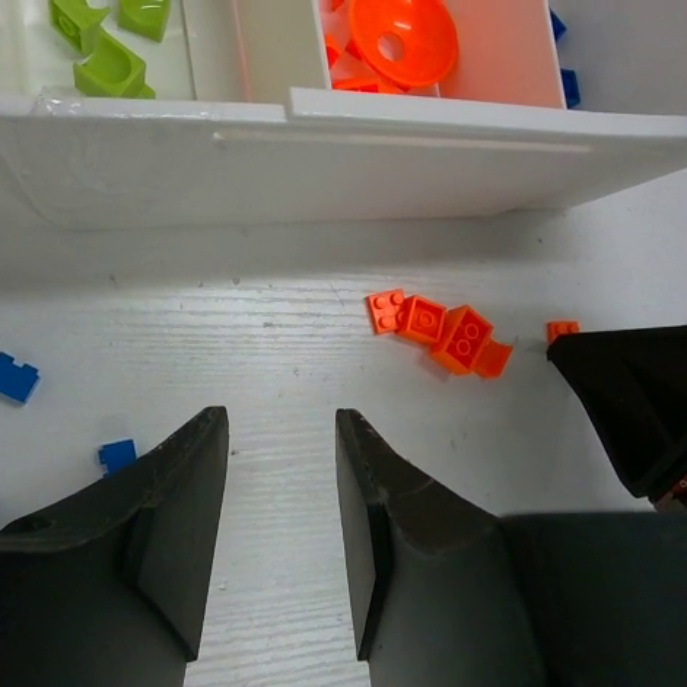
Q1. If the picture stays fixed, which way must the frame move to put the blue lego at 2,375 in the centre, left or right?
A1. left

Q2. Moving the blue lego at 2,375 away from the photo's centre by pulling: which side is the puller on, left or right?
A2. left

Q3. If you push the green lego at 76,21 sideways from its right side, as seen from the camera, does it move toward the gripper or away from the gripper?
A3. away from the gripper

